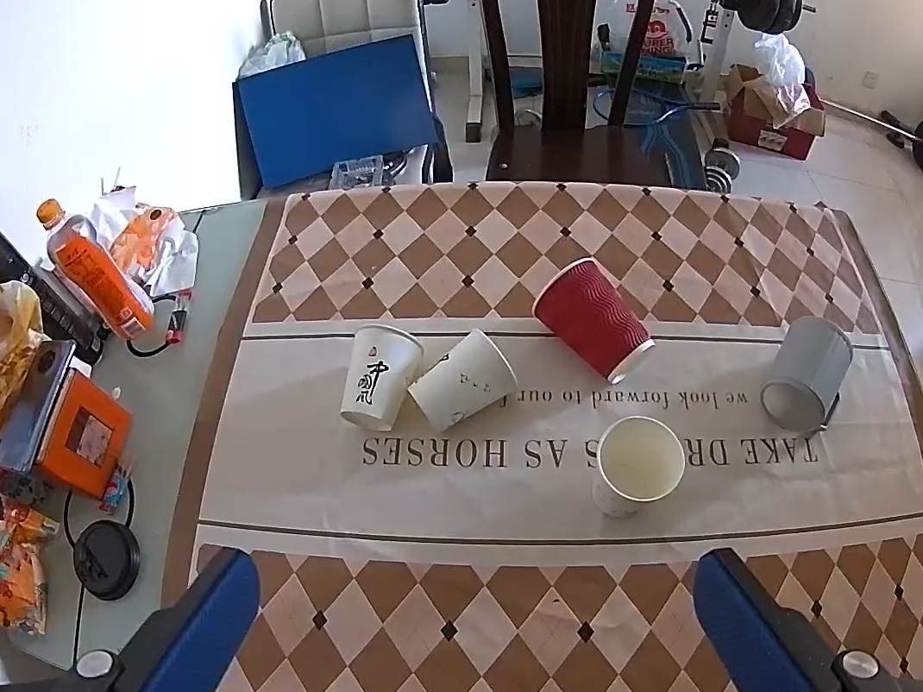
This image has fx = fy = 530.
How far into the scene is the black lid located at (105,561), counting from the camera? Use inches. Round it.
18 inches.
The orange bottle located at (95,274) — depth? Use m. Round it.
0.52 meters.
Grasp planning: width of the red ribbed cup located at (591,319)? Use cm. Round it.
8 centimeters.
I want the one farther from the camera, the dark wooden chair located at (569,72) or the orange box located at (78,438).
The dark wooden chair.
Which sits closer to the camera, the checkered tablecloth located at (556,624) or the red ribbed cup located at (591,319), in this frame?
The checkered tablecloth.
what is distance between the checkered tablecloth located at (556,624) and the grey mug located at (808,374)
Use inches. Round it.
14 inches.
